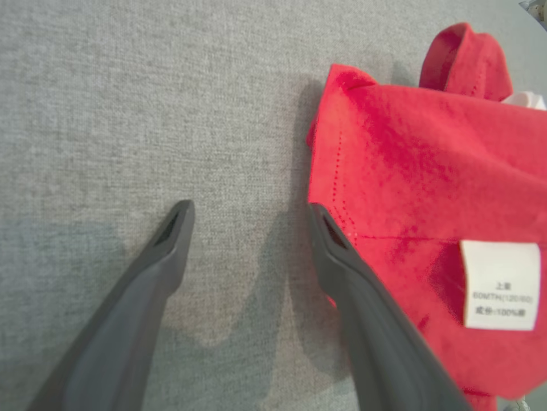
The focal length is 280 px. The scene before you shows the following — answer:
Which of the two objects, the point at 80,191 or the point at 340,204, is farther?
the point at 340,204

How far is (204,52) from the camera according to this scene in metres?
0.100

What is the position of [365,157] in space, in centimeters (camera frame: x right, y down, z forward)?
(3.8, -2.0, 12.0)

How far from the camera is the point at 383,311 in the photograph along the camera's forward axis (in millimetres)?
68

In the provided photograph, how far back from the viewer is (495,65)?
0.134 metres

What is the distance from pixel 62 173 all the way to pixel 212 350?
7.5cm

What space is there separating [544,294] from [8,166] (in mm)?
173

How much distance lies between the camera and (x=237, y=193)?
4.06 inches

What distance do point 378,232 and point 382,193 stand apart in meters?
0.016

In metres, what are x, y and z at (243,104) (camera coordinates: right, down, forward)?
(-0.012, -0.040, 0.107)

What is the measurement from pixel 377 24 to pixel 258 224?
0.141 m

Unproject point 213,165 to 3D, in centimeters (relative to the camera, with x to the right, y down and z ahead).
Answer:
(-2.2, -1.4, 9.9)

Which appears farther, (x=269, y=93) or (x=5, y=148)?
(x=269, y=93)

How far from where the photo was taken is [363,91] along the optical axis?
0.399 ft

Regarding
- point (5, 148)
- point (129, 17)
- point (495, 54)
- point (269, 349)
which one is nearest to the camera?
point (5, 148)

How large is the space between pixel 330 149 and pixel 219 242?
5.8cm

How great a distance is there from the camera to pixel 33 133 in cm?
6.9

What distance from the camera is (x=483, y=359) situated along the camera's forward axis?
102 millimetres

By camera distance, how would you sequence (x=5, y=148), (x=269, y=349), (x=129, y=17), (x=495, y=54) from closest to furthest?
(x=5, y=148)
(x=129, y=17)
(x=269, y=349)
(x=495, y=54)

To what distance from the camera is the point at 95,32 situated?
8.0cm

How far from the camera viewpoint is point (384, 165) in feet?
0.388

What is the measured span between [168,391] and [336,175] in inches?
3.87

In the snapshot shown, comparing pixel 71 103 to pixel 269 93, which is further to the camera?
pixel 269 93
